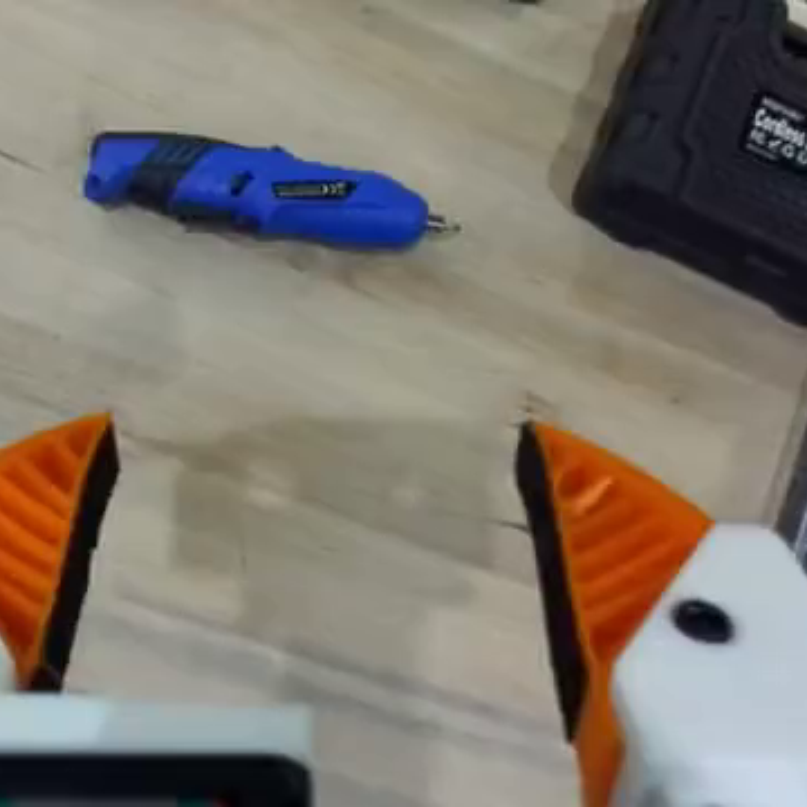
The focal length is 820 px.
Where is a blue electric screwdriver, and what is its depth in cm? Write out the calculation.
Position in the image: (207, 180)
Endpoints: (90, 160), (454, 224)
Size in the image = √((454 − 90)² + (224 − 160)²) = 370 px
Real size ≈ 23.0 cm
Distance from the camera = focal length × real size / size in the image = 820 × 23.0 / 370 = 51.0 cm
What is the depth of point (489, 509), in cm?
52.6
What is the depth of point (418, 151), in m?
0.534
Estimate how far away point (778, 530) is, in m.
0.548
